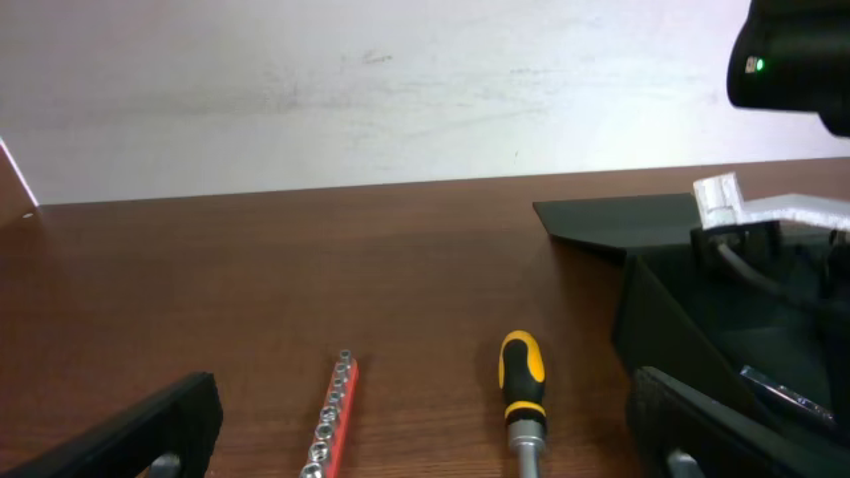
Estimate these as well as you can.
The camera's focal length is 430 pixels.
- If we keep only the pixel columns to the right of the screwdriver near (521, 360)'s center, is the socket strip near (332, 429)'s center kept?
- no
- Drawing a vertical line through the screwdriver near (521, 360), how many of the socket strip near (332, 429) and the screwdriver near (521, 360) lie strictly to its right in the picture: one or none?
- none
